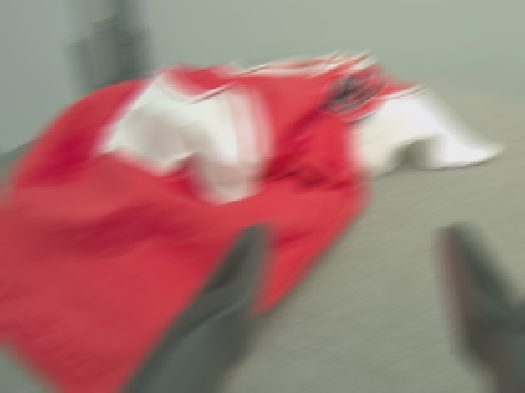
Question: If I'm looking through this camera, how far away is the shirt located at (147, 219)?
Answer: 23.1 cm

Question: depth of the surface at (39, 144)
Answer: 30.7 cm

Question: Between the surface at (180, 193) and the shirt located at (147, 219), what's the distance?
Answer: 2.1 cm

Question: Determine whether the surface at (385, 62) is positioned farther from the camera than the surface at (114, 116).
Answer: Yes

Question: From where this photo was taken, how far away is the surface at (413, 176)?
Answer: 30.2 cm

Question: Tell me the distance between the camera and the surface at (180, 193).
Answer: 23.7 cm

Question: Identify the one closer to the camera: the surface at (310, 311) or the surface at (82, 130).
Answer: The surface at (310, 311)

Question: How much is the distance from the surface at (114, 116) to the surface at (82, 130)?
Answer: 2.4 cm

